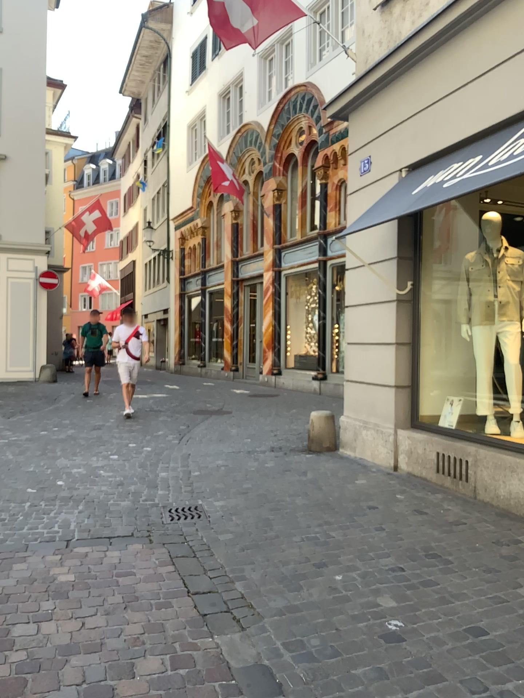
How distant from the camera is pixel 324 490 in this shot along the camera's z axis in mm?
4758

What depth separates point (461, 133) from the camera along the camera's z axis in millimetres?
4594

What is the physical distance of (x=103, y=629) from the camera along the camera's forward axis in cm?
257

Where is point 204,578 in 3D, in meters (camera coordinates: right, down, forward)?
(-0.32, 1.25, 3.18)

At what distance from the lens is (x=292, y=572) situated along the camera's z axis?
3229 millimetres

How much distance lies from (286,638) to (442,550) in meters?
1.33

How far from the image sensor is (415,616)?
2711 millimetres

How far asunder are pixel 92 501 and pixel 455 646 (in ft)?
9.57

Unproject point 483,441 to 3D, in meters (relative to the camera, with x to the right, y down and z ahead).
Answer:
(1.67, 0.72, 4.46)

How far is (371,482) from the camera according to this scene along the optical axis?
4.95m

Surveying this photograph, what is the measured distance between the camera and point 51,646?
95.4 inches

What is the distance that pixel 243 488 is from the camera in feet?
16.0

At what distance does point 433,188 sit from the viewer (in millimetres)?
4230

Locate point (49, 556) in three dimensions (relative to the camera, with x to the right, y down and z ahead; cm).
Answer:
(-122, 120, 336)

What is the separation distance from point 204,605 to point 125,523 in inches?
52.6

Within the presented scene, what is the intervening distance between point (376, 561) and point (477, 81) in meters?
3.57

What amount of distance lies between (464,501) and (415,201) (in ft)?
7.39
